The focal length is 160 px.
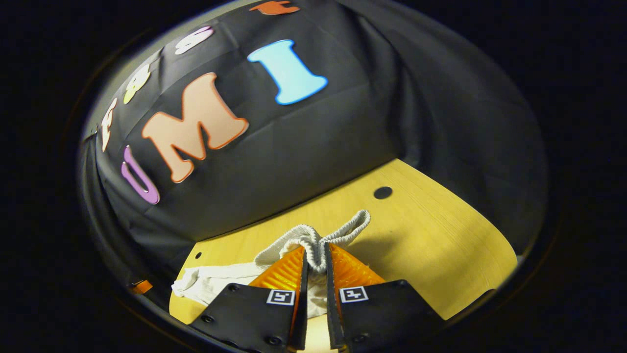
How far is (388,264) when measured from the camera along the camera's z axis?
0.221m

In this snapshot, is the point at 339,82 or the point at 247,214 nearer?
the point at 339,82

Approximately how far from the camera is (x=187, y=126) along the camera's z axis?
0.344 m

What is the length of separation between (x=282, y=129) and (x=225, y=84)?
0.264 m

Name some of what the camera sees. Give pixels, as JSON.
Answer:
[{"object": "bunched waistband", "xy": [318, 240]}]

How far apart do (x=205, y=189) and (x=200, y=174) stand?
0.062 metres

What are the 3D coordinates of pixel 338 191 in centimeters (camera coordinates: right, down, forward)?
(7.9, 4.1, 50.0)

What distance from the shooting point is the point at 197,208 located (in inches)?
18.66

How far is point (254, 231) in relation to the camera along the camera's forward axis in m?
0.515

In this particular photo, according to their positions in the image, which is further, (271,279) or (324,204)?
(324,204)

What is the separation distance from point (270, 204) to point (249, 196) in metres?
0.077

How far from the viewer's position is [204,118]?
35.7 centimetres

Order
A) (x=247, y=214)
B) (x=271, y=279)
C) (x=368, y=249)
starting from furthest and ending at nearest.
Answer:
(x=247, y=214)
(x=368, y=249)
(x=271, y=279)

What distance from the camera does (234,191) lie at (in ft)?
1.553

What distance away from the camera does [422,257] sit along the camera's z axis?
0.643 feet

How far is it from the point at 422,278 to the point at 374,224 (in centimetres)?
18.4

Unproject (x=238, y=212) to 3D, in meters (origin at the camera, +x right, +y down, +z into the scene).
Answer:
(-0.275, 0.129, 0.510)

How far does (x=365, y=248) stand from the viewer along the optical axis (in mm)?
279
